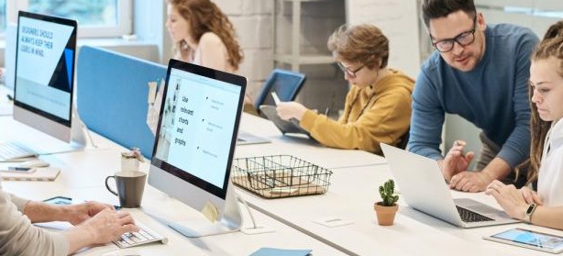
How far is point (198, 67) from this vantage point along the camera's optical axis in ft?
7.67

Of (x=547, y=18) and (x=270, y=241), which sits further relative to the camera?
(x=547, y=18)

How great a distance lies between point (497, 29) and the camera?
3.16 metres

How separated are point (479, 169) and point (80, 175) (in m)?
1.37

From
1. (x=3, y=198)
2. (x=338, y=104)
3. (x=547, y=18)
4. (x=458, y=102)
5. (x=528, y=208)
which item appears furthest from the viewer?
(x=338, y=104)

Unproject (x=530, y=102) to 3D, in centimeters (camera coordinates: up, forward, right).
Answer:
(7, 285, 73)

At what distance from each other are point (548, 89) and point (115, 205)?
3.84ft

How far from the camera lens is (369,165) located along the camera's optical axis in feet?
10.4

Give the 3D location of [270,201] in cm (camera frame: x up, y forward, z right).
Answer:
(-20, 264, -3)

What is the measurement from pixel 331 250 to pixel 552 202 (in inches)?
25.4

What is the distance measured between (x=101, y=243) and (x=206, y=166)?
0.30m

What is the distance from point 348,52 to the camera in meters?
3.47

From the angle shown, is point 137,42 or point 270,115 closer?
point 270,115

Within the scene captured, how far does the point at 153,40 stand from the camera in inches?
212

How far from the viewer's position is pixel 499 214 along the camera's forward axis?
8.28 feet

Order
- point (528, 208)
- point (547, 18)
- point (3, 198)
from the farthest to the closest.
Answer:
point (547, 18) → point (528, 208) → point (3, 198)

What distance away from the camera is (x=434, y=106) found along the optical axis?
3255 millimetres

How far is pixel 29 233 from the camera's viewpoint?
6.64 ft

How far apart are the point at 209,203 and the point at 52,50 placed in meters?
1.25

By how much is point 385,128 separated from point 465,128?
1901 millimetres

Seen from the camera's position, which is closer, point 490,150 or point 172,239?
point 172,239

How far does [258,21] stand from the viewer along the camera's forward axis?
5.36 meters

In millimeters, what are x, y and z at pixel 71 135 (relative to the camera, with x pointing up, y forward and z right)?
(-26, 3432, -744)
